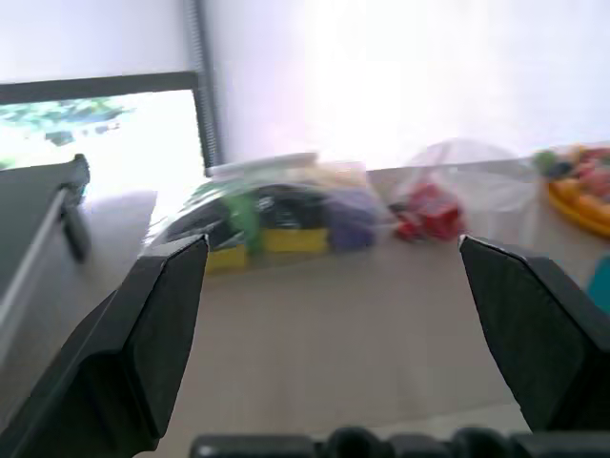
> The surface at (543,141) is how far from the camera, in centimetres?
Maybe 72 centimetres.
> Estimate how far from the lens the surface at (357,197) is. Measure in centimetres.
Maybe 38 centimetres.
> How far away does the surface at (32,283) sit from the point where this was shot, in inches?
Approximately 10 inches.
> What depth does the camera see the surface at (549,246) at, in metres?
0.41 metres from the camera.
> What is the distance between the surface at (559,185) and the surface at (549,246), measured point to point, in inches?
~5 inches
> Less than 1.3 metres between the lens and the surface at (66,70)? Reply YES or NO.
YES
